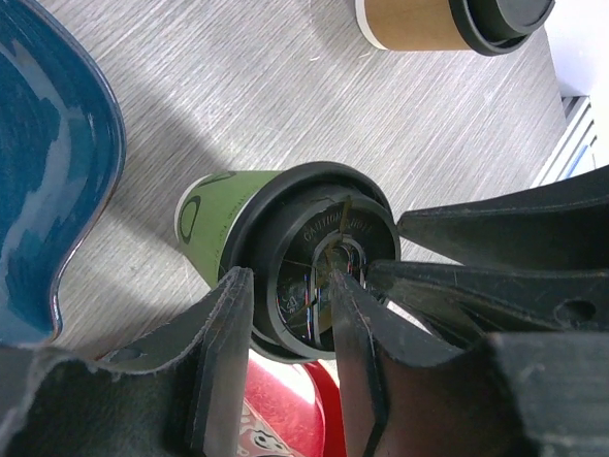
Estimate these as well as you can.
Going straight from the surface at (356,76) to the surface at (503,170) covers 24.7 cm.
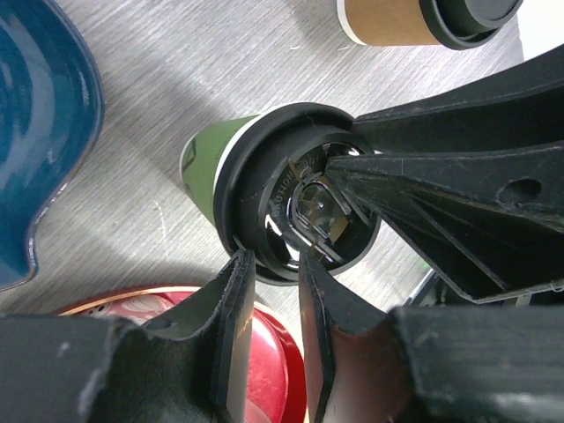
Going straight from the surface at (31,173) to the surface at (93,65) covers 6.4 cm.
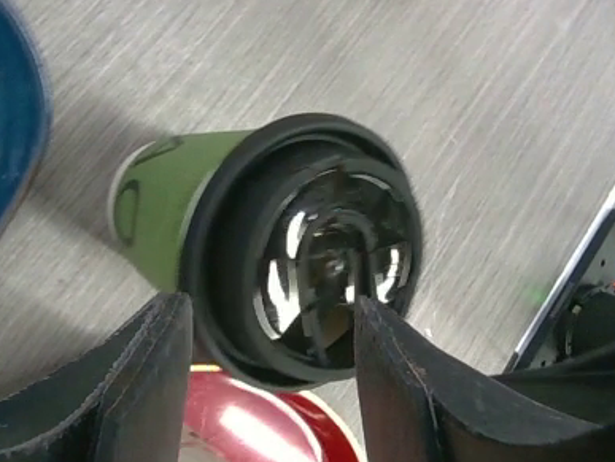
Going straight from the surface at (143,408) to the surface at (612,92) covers 49.8 cm.
